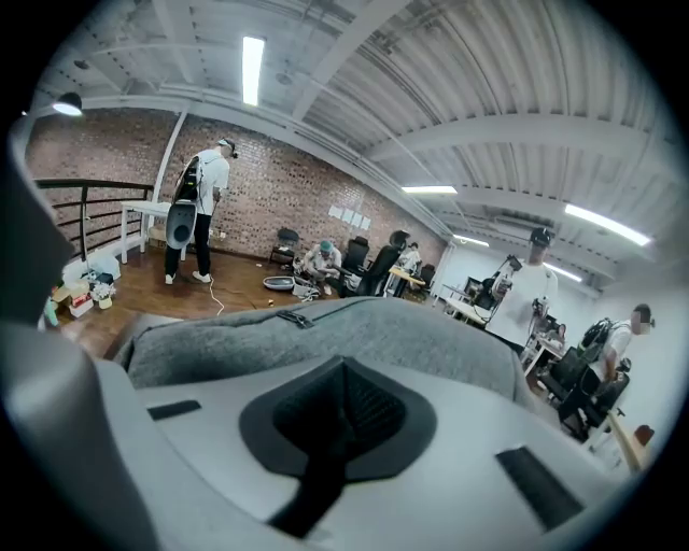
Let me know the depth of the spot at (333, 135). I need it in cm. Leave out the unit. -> 275.6
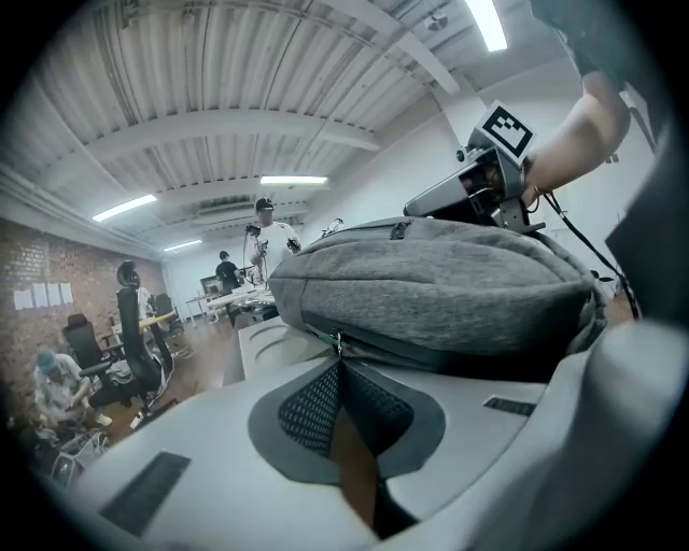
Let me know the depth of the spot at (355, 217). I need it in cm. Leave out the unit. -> 373.0
